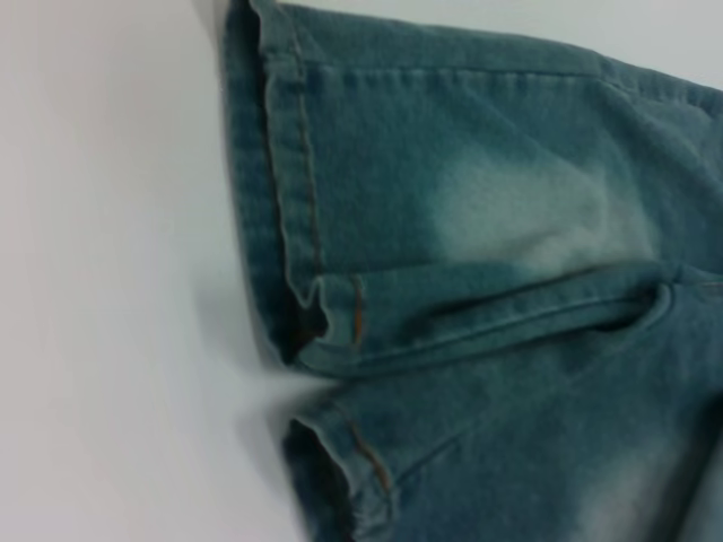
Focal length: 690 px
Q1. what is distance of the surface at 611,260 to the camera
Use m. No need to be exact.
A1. 0.36 m.

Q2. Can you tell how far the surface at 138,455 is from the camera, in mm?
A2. 201 mm.

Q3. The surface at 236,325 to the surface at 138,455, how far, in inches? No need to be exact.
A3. 2 in.

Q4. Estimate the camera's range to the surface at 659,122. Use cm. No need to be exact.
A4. 42 cm.

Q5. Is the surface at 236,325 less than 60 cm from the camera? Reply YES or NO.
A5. YES.

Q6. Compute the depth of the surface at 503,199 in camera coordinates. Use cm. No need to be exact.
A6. 34 cm.

